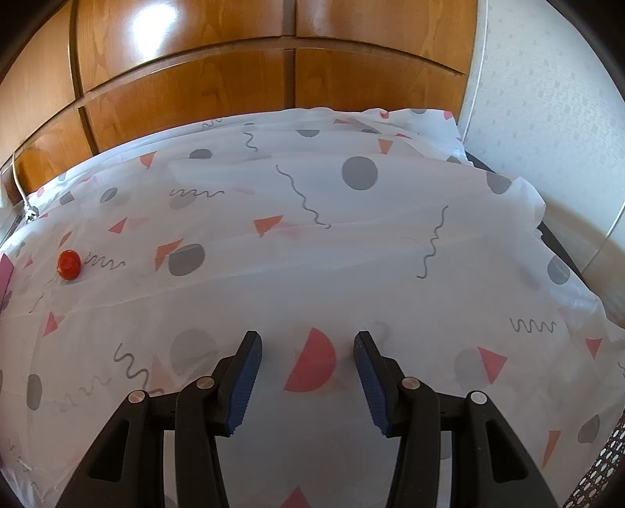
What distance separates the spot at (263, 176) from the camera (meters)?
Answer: around 0.210 m
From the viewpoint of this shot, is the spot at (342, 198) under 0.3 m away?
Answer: yes
